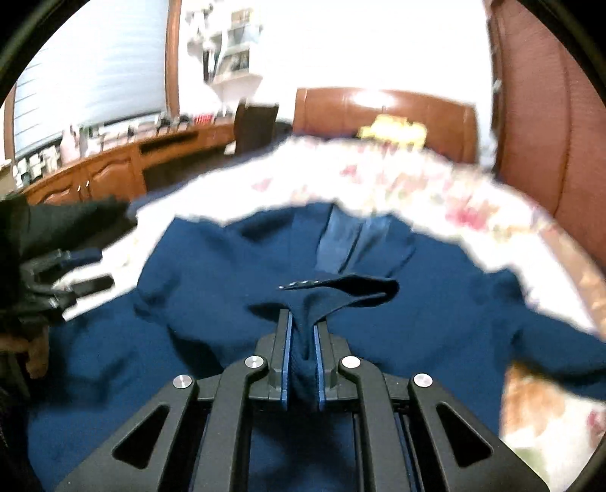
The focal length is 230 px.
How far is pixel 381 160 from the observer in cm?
104.5

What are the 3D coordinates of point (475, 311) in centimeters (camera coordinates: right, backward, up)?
(19.7, -20.7, -6.1)

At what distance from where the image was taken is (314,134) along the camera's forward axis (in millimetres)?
1562

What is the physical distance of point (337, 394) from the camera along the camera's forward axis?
6.7 cm

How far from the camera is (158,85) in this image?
1.177 metres

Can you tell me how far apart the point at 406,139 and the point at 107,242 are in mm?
1477

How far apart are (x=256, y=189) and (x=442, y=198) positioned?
0.546 m

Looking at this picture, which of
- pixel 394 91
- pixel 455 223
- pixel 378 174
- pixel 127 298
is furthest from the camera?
pixel 394 91

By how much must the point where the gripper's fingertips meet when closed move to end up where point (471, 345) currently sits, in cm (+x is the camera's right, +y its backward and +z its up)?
(16.9, -4.8, -5.1)

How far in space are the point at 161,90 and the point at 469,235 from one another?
2041mm

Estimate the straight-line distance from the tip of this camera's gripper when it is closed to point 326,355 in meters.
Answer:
0.048

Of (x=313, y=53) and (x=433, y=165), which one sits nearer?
(x=433, y=165)

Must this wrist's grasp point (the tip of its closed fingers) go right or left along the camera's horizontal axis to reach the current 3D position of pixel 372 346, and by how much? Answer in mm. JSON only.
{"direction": "right", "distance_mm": 65}

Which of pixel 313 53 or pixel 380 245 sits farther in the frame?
pixel 313 53

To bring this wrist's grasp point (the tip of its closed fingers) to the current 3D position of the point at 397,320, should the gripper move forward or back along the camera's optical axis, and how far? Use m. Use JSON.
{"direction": "forward", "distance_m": 0.093}

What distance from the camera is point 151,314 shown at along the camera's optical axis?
223 mm

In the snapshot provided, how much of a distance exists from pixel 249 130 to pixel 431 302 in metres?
1.285

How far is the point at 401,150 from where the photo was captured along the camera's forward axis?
117.7 centimetres

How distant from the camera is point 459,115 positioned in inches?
43.94

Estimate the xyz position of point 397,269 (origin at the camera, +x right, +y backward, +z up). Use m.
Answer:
(0.130, -0.296, -0.016)

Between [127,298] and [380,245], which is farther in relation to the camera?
[380,245]

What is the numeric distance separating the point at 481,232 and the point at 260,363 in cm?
54.5

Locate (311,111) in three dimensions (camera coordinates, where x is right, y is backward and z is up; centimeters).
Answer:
(8.4, -151.9, 107.9)

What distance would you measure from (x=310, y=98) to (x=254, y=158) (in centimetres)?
86.7

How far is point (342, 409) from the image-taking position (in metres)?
0.066

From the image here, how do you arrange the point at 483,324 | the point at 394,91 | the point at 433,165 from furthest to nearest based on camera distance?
the point at 394,91, the point at 433,165, the point at 483,324

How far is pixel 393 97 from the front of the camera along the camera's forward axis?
4.142ft
